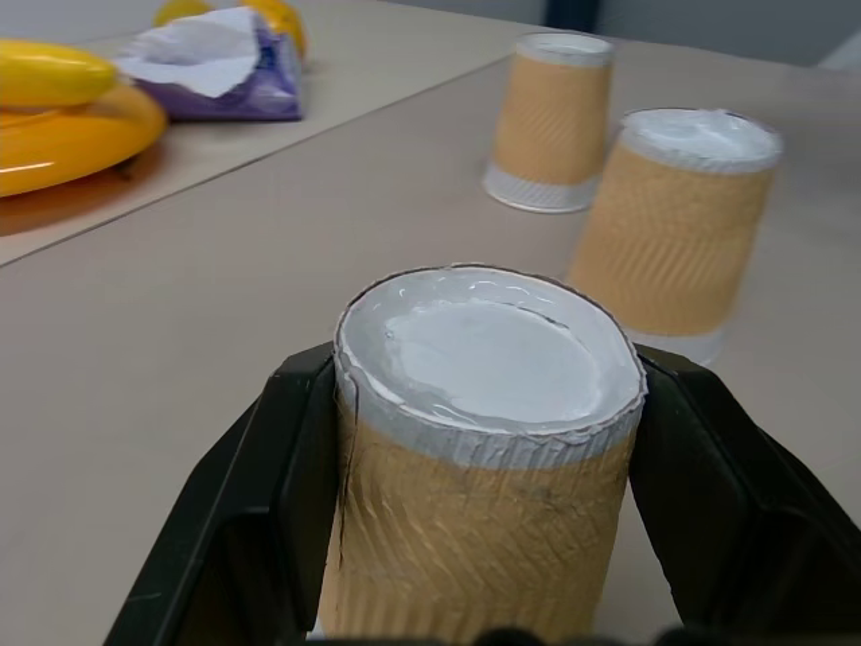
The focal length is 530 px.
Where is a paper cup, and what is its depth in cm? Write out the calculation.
Pixel: (491, 386)
Edge pixels: (341, 448), (627, 463)
Apparent span = sqrt((627 - 341)^2 + (463 - 448)^2) = 286 px
True span: about 4.4 cm
Distance = focal length * true span / apparent span = 530 * 4.4 / 286 = 8.2 cm
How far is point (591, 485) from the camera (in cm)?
7.5
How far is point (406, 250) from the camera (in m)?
0.269
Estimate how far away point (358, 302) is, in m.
0.094
